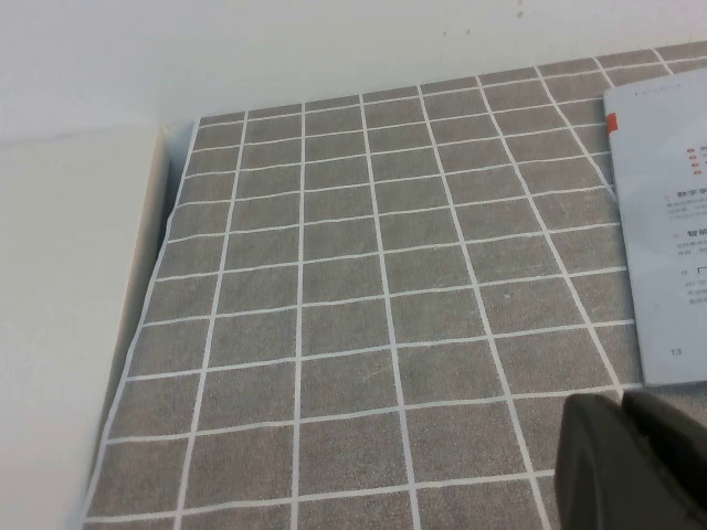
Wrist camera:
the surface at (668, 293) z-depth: 35.0 centimetres
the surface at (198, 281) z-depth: 40.4 centimetres
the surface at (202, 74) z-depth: 55.0 centimetres
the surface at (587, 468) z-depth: 9.3 centimetres
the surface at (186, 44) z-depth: 53.2 centimetres
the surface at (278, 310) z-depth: 37.4 centimetres
